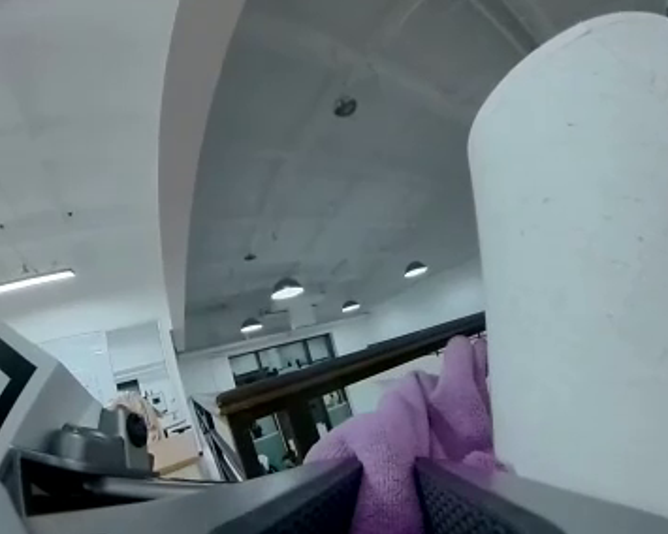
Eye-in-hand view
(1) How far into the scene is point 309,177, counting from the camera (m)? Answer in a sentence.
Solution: Seen from the camera, point 309,177 lies at a depth of 4.409 m.
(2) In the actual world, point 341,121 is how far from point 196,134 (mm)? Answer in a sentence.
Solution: The actual distance between point 341,121 and point 196,134 is close to 2521 mm.
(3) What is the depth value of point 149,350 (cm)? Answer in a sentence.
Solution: Along the camera's viewing axis, point 149,350 is 567.1 cm out.
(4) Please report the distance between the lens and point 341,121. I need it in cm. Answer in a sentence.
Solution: The distance between the lens and point 341,121 is 345.4 cm.
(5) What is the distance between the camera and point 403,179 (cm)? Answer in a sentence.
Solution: In this image, the depth of point 403,179 is roughly 500.1 cm.
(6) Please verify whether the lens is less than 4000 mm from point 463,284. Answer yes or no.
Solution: No.
